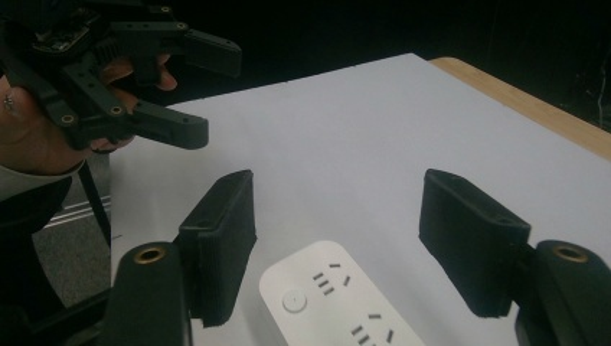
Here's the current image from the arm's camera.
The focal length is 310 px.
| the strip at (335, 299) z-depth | 20 cm. |
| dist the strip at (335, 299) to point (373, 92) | 34 cm. |
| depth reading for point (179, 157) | 36 cm. |
